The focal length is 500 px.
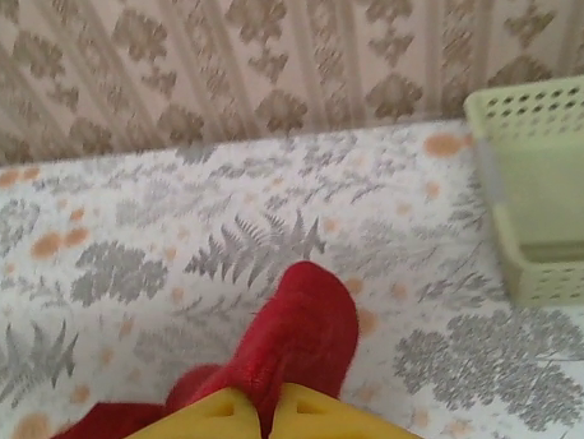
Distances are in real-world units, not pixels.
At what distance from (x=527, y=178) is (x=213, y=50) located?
14.65 inches

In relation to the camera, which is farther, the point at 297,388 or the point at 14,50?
the point at 14,50

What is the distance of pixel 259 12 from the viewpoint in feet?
1.772

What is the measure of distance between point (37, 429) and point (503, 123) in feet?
1.826

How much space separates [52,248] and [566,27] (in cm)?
63.9

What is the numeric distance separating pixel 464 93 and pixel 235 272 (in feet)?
1.142

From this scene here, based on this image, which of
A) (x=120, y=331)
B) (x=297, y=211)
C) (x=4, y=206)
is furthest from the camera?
(x=4, y=206)

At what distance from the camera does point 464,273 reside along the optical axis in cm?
48.0

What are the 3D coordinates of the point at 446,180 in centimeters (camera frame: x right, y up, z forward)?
(16.7, 4.2, 55.2)

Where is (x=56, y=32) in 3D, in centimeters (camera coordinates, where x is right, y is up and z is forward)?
(-27.9, 22.2, 56.9)

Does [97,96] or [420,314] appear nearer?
[420,314]

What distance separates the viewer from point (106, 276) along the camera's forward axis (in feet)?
1.842

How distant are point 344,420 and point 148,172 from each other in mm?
624

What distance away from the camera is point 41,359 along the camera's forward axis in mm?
509

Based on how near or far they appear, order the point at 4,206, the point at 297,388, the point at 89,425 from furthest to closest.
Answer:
the point at 4,206
the point at 89,425
the point at 297,388

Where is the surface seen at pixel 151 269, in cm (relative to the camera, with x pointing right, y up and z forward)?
(-16.0, -5.7, 55.4)

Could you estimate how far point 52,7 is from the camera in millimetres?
544

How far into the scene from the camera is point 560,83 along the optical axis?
0.494 metres

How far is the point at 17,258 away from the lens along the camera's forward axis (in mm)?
608

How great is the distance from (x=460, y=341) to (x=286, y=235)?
0.207m

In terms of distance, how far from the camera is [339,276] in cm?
50.3

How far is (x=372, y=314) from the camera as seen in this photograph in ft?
1.546

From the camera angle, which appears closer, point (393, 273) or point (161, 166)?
point (393, 273)
